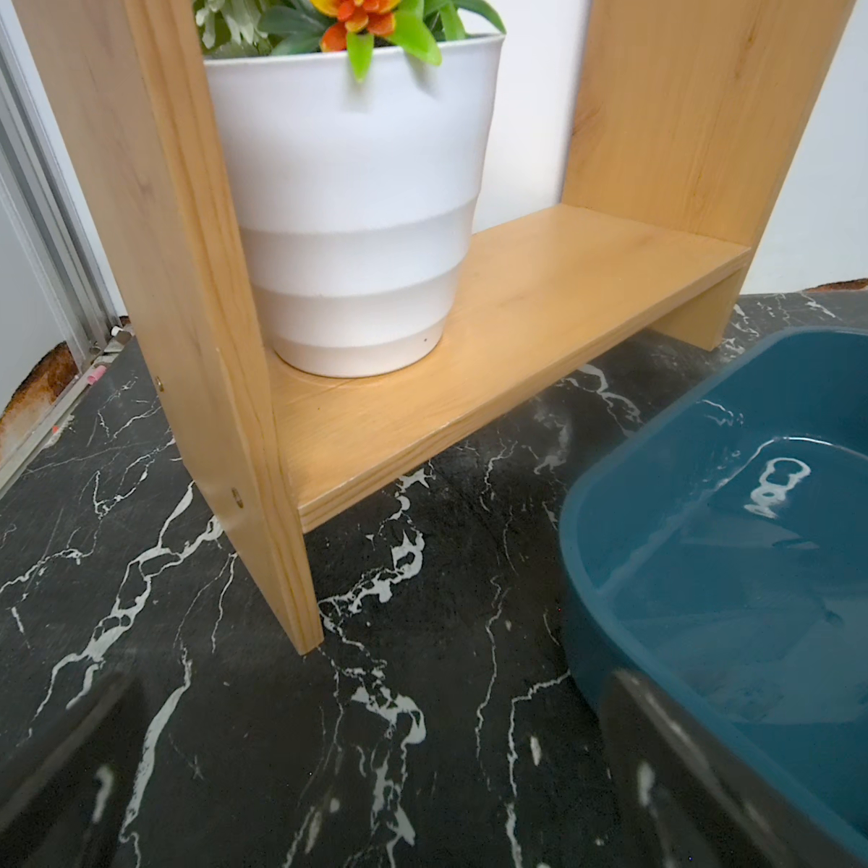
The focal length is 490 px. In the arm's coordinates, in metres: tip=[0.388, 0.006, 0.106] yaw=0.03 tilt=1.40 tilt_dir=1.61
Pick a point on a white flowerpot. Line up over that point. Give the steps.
White flowerpot: pixel (345, 225)
Spot straight below the gripper: (392, 858)
Gap right in the picture ≈ -0.009 m
Gap up in the picture ≈ 0.129 m
Picture right, in the arm's axes = (cos(yaw), sin(yaw)) = (cos(0.03), sin(0.03)) = (1.000, 0.030)
Picture up, in the arm's axes = (-sin(yaw), cos(yaw)) = (-0.030, 1.000)
Move = gap right × picture right + gap up × picture up = -0.009 × (1.000, 0.030) + 0.129 × (-0.030, 1.000) = (-0.013, 0.129) m
Target = tip + move = (0.388, 0.006) + (-0.013, 0.129) = (0.375, 0.135) m
Distance to move = √((-0.013)² + 0.129²) = 0.130 m
Lined up before moving (within 0.02 m)? 0.130 ≥ 0.02, so no
